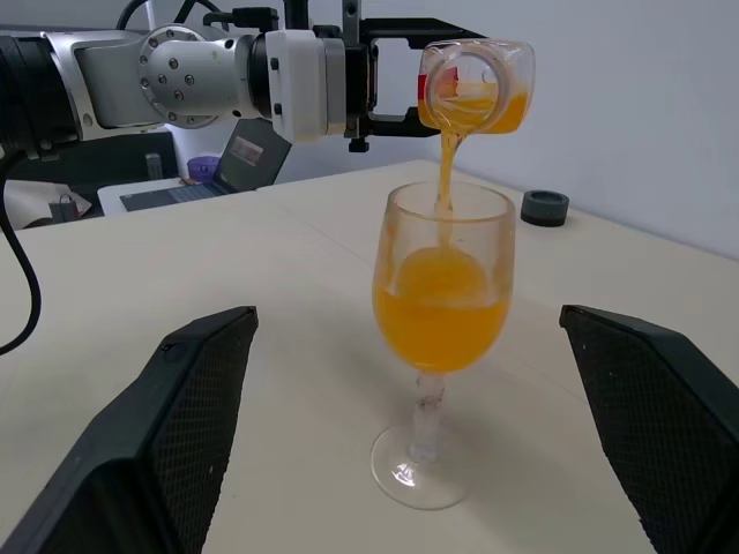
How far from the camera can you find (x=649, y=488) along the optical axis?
72 mm

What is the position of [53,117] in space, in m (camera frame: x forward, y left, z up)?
(0.256, 0.174, 0.091)

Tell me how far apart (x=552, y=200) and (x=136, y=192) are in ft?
2.81

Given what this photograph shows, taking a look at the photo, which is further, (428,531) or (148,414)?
(428,531)

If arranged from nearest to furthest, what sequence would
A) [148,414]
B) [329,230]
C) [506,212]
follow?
[148,414] → [506,212] → [329,230]

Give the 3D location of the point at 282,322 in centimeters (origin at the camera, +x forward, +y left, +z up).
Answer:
(41.2, 7.0, -4.2)

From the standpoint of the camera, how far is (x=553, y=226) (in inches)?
25.39

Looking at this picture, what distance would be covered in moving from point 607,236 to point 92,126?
62.0 centimetres

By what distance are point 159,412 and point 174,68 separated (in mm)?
257

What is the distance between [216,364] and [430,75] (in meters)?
0.17

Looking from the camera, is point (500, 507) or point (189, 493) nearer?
point (189, 493)

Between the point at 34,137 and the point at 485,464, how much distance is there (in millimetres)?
330

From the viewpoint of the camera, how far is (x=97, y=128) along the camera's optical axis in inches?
10.73

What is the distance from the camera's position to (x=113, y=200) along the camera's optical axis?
0.95 metres

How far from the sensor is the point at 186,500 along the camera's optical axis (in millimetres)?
65

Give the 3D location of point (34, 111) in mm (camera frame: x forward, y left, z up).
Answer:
(250, 181, 92)

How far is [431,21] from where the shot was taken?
24.7 cm

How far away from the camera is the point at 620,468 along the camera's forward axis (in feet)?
0.26

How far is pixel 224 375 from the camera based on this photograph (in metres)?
0.08

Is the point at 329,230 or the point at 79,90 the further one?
the point at 329,230

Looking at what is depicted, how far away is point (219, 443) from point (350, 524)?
19.7 centimetres

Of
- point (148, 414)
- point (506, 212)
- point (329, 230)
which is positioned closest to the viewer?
point (148, 414)

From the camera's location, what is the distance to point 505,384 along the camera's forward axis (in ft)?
1.14
